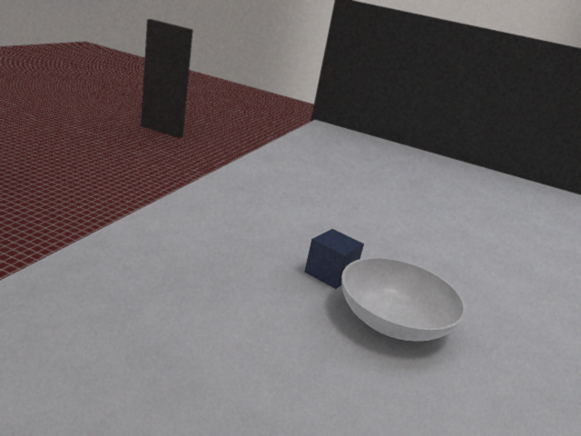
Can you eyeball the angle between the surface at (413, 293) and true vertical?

52°.

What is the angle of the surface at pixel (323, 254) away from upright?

0°.

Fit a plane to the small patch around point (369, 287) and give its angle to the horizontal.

36°.

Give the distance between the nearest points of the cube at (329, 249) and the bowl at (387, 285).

8 mm.

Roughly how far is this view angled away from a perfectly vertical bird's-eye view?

65°.

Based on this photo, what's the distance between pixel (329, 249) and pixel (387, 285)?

92 mm.

